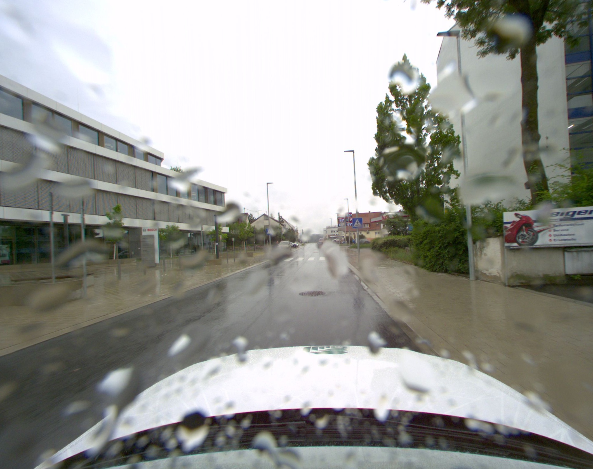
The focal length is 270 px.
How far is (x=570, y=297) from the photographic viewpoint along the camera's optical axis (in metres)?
5.28

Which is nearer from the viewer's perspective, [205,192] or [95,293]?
[95,293]

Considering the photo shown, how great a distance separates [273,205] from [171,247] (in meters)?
15.6

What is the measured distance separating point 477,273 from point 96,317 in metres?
10.3

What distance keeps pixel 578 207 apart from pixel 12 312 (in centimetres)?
1505

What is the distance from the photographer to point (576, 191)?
686cm

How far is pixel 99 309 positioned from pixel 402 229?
141ft

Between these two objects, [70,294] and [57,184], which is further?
[57,184]

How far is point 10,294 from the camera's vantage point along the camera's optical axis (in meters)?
7.89

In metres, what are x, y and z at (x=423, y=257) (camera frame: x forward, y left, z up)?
(11.97, -5.89, -1.03)

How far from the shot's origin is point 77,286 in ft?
27.3

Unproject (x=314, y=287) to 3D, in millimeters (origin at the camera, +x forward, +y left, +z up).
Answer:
(9132, -660, -1798)

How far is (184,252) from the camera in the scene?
161ft

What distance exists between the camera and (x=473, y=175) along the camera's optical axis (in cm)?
2220

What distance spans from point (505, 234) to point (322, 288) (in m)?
5.54

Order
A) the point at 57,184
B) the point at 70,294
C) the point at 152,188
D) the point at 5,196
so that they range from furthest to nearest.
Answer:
the point at 152,188
the point at 57,184
the point at 5,196
the point at 70,294

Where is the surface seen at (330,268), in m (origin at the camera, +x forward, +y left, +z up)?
(19.29, -2.55, -2.45)

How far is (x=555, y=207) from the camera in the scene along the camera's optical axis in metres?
7.35

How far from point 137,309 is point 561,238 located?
35.9ft

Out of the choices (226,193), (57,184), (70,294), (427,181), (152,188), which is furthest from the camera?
(226,193)

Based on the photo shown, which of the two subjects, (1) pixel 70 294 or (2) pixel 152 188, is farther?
(2) pixel 152 188

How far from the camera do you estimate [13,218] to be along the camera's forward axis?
27.7 meters

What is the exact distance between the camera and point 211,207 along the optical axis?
182 ft
